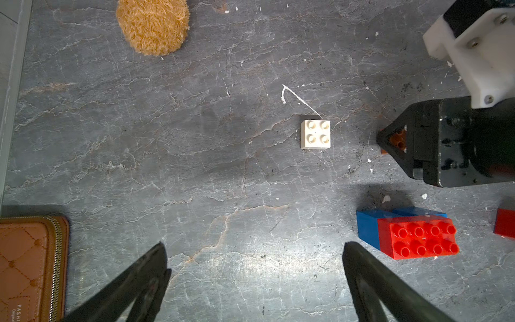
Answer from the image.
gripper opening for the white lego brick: 3cm
